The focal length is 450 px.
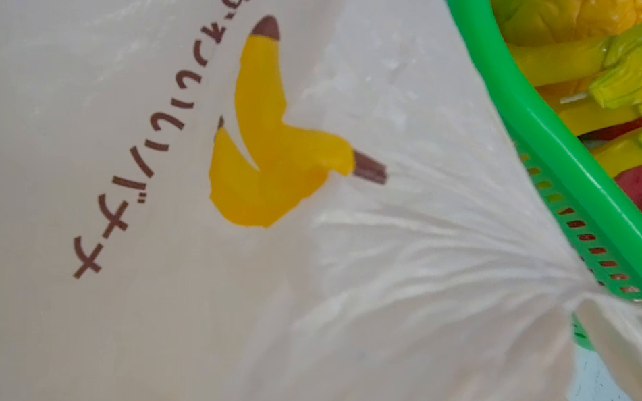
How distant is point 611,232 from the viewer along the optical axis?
19.2 cm

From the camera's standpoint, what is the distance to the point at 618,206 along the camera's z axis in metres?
0.190

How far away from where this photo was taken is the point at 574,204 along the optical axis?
19.3cm

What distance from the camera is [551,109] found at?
0.674 feet

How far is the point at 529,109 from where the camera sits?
0.596ft

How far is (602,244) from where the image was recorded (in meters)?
0.201

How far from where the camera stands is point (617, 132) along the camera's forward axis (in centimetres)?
20.3
